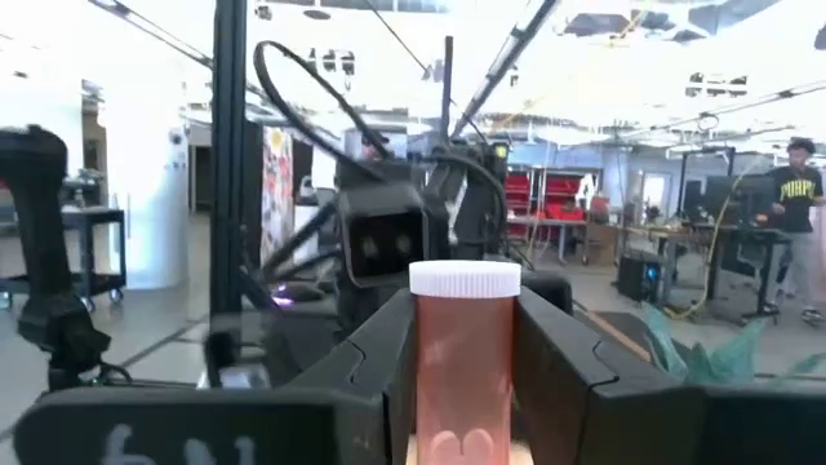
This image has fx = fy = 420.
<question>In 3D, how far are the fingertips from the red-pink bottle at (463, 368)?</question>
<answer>2.0 cm</answer>
